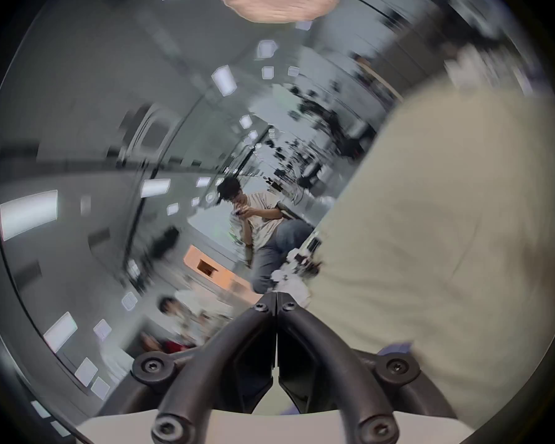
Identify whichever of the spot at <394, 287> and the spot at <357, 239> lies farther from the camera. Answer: spot at <357, 239>
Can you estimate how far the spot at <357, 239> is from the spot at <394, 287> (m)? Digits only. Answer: 0.279
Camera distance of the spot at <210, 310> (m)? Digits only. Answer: 1.753
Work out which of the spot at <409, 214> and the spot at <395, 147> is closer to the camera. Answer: spot at <409, 214>
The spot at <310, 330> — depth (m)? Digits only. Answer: 0.069
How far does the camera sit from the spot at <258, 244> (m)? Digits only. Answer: 1.473
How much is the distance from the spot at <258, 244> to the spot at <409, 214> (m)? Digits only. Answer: 1.209
